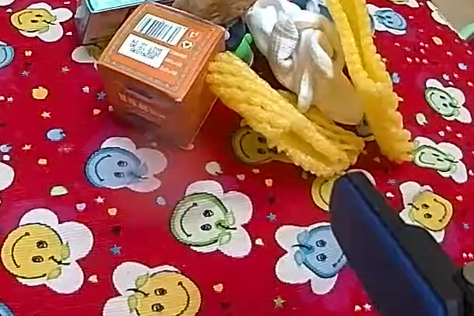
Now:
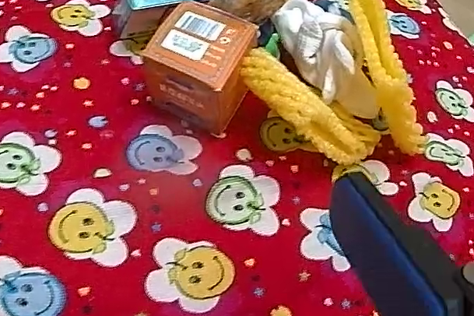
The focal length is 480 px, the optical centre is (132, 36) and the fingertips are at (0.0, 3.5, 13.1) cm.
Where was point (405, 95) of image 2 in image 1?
[389, 99]
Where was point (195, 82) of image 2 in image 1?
[155, 92]
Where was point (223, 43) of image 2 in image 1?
[185, 47]
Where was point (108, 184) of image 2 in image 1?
[64, 204]
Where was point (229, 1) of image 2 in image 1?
[193, 1]
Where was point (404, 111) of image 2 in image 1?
[388, 117]
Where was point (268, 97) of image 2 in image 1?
[236, 106]
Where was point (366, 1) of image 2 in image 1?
out of view
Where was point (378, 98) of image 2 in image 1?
[361, 102]
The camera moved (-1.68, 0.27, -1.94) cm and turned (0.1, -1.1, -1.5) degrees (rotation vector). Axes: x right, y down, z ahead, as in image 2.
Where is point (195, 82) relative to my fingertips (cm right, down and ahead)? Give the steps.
Same point in image 1: (155, 92)
Lens distortion: small
With the camera's turn undone = (155, 92) rotated by (-0.1, 1.1, 1.5) degrees = (163, 94)
Shift in x = 163 − 195 = -32 px
Pixels from centre = 163 − 132 = 31 px
Depth = (focal length × move right − pixels from centre × move ahead) / shift = (480 × (-1.68) − 31 × (-1.94)) / (-32) = (-806.4 − (-60.14)) / (-32) = -746.26 / (-32) = 23.3 cm
Right of the camera = (x − centre x) × depth / focal length = (195 − 132) × 23.3 / 480 = 3.1 cm
Down from the camera = (y − centre y) × depth / focal length = (82 − 36) × 23.3 / 480 = 2.2 cm
From the fingertips = (right, down, depth) − fingertips = (3.1, 2.2, 23.3) − (0.0, 3.5, 13.1) = (3.1, -1.3, 10.2) cm
Between the fingers? no
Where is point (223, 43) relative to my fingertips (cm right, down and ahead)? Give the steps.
Same point in image 1: (185, 47)
Lens distortion: small
With the camera's turn undone = (185, 47) rotated by (-0.1, 1.1, 1.5) degrees = (194, 49)
Shift in x = 194 − 223 = -29 px
Pixels from centre = 194 − 132 = 62 px
Depth = (focal length × move right − pixels from centre × move ahead) / shift = (480 × (-1.68) − 62 × (-1.94)) / (-29) = (-806.4 − (-120.28)) / (-29) = -686.12 / (-29) = 23.7 cm
Right of the camera = (x − centre x) × depth / focal length = (223 − 132) × 23.7 / 480 = 4.5 cm
Down from the camera = (y − centre y) × depth / focal length = (43 − 36) × 23.7 / 480 = 0.3 cm
From the fingertips = (right, down, depth) − fingertips = (4.5, 0.3, 23.7) − (0.0, 3.5, 13.1) = (4.5, -3.2, 10.6) cm
Between the fingers? no
